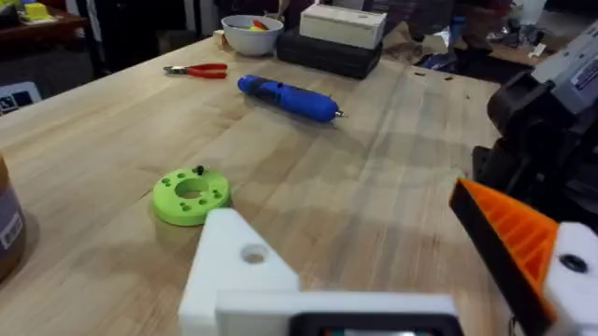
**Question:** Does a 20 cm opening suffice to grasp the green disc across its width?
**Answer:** yes

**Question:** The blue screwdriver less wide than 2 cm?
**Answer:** no

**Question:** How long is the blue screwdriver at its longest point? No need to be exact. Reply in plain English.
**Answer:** Tip to tip, the blue screwdriver measures about 21 cm.

